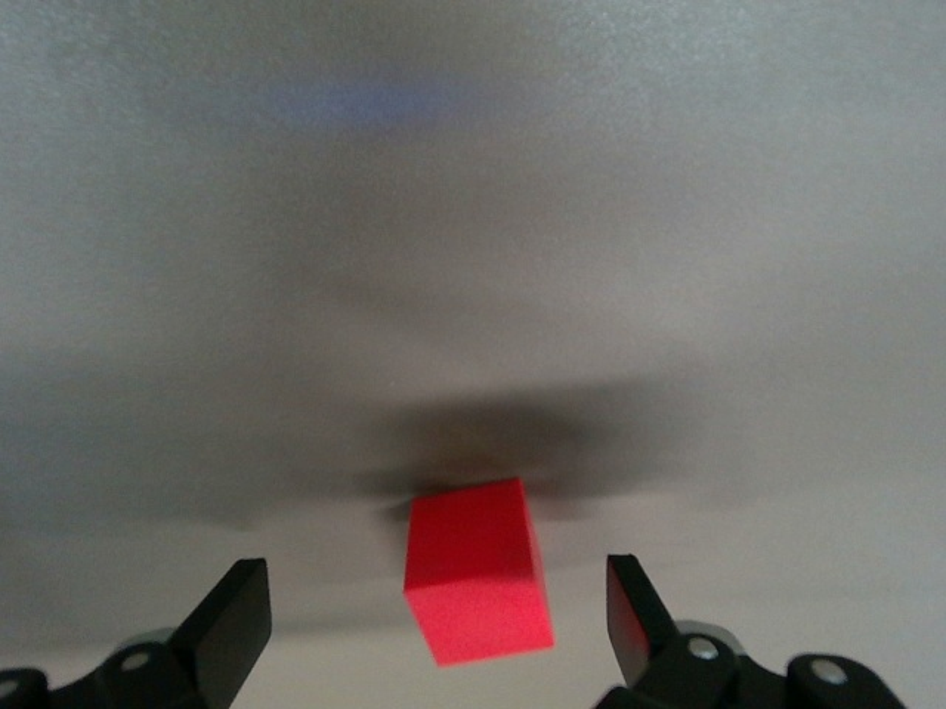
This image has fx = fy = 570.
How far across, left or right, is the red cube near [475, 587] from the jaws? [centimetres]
Right: 1.0 centimetres.

